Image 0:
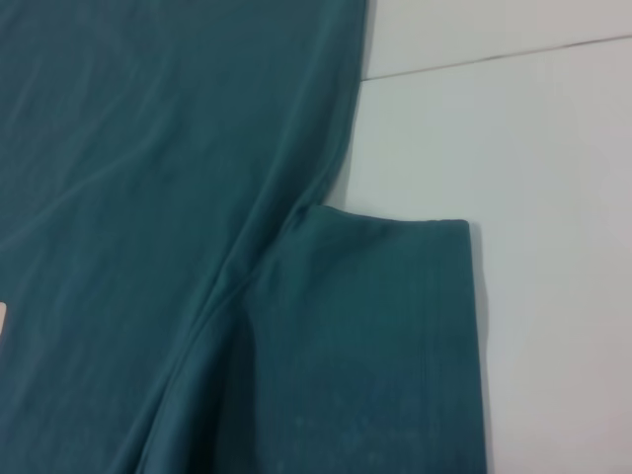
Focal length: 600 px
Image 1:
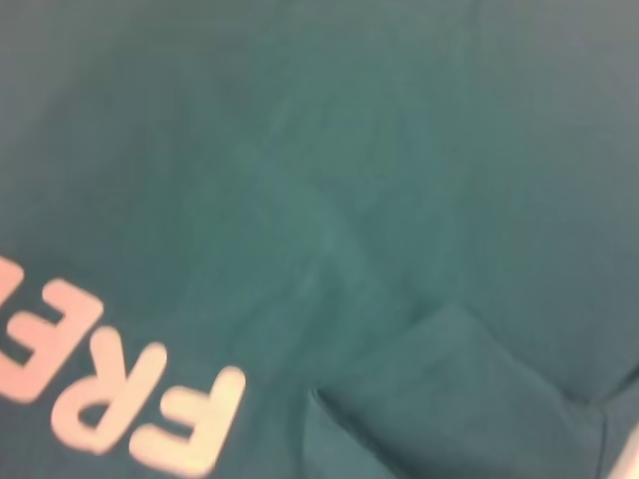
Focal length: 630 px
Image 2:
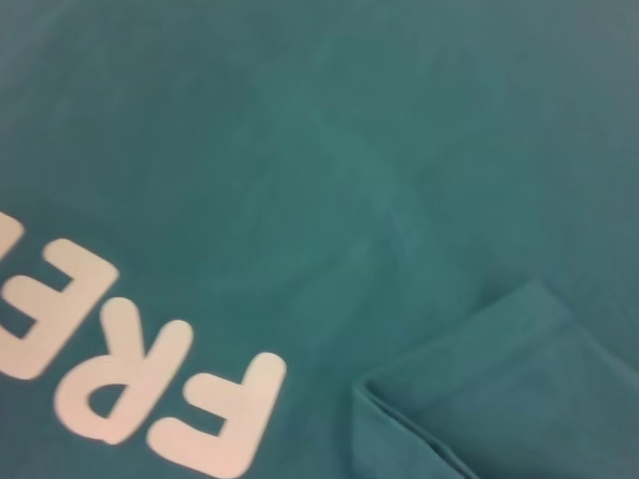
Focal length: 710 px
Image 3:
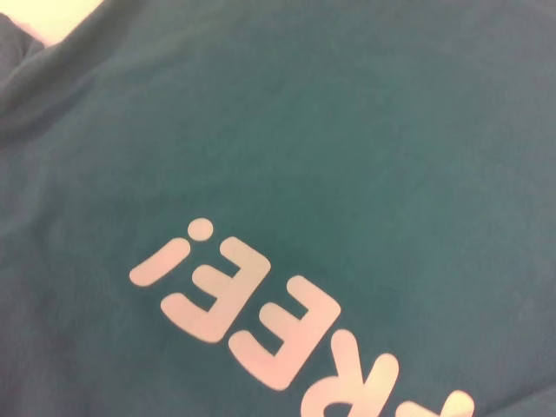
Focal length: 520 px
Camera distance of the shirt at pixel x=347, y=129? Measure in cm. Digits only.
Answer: 33.4
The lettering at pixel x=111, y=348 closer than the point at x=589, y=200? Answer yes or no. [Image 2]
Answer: Yes
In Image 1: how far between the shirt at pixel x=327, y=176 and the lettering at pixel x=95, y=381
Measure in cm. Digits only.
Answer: 15.6
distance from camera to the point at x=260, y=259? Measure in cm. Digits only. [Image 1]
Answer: 31.2
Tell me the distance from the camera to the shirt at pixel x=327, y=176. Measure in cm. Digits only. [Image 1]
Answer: 34.7
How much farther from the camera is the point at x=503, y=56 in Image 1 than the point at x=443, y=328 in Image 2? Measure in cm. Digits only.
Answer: 14.9
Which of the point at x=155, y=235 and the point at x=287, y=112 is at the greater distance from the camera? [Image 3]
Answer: point at x=287, y=112
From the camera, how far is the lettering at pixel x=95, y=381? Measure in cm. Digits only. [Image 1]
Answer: 27.1
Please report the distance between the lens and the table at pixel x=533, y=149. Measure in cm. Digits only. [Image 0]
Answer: 28.7
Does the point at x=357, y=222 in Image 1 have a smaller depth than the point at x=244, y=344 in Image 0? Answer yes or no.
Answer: No
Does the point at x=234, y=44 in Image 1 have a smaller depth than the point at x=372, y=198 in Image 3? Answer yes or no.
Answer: No
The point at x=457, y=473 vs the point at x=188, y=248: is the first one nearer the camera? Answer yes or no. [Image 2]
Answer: Yes
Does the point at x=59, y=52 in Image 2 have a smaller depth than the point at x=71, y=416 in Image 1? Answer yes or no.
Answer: No
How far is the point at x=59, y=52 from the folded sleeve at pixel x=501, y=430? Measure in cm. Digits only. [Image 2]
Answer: 25.6
